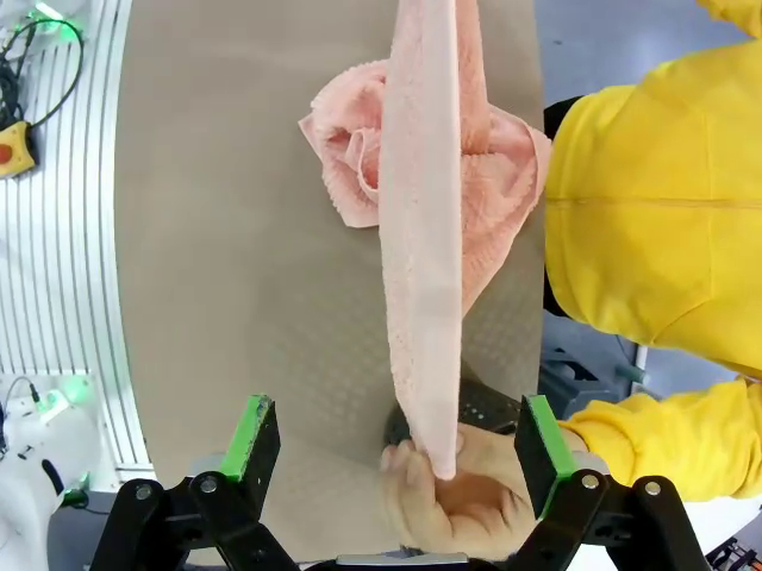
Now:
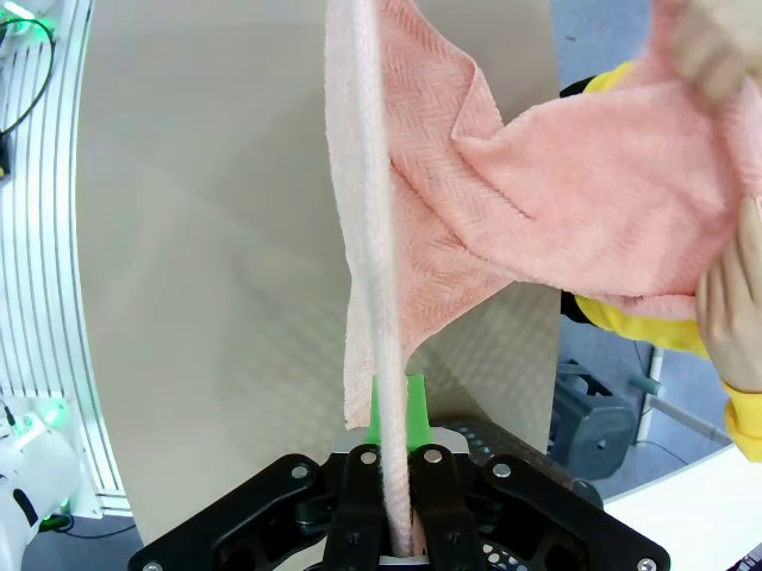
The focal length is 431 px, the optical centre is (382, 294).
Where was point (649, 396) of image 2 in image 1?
[635, 384]
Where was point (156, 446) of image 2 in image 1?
[185, 411]
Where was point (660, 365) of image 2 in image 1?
[645, 356]
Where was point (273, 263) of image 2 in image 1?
[297, 243]
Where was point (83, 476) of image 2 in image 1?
[104, 450]
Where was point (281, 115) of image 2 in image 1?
[305, 116]
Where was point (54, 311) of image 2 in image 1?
[81, 292]
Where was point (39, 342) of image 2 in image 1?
[66, 321]
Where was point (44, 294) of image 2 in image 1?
[72, 276]
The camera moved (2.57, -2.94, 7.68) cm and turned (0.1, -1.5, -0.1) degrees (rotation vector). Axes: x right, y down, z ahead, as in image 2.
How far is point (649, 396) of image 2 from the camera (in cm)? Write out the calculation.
In image 1: (635, 384)
Lens distortion: too large to triangulate
Estimated depth ≈ 168.3 cm
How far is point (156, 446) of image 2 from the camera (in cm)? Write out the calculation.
In image 1: (185, 411)
Lens distortion: too large to triangulate
Estimated depth ≈ 46.5 cm
